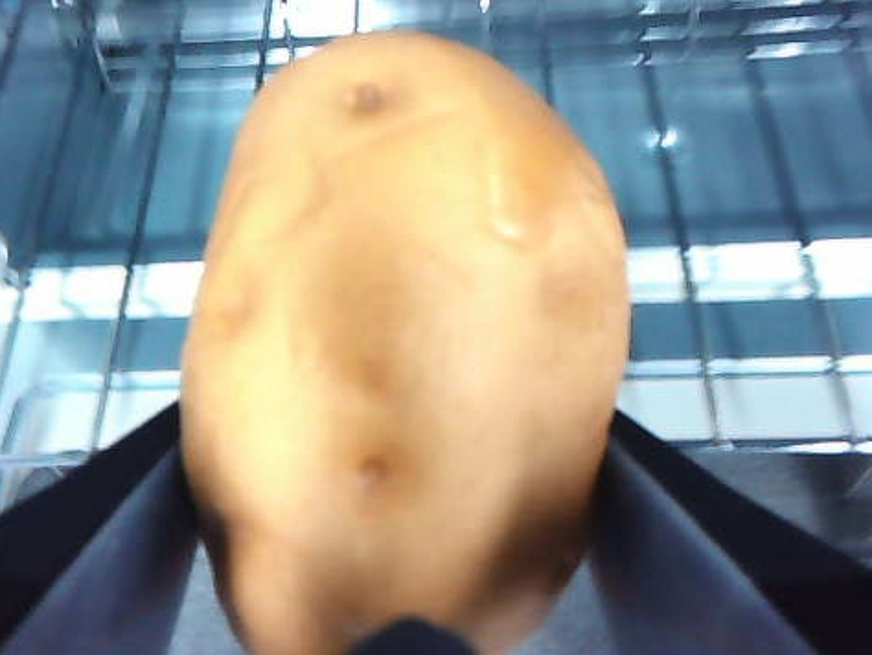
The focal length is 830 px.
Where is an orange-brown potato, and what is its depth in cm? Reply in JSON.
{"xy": [409, 361], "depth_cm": 8.4}
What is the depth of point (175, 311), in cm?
21.7
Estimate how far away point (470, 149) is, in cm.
8.8
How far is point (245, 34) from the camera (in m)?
0.28
